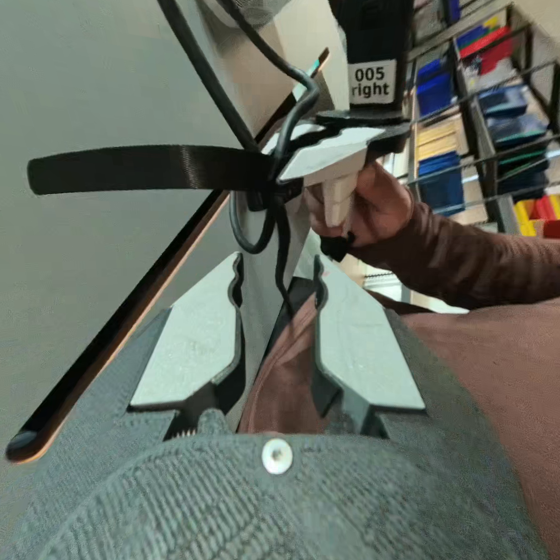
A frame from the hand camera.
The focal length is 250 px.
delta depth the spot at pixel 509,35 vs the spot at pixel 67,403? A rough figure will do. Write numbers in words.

Two hundred seventy-two centimetres

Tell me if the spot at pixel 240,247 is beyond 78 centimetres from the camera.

No

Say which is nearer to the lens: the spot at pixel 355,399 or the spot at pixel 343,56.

The spot at pixel 355,399

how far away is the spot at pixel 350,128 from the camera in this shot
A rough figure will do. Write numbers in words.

Eighteen centimetres

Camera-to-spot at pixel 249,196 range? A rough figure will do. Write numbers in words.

Thirteen centimetres

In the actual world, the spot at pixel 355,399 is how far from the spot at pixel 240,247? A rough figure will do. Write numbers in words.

Twenty-seven centimetres

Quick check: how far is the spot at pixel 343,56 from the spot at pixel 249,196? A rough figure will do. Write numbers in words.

Ninety-one centimetres

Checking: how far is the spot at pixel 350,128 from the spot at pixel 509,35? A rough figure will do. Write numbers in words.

Four hundred sixty centimetres

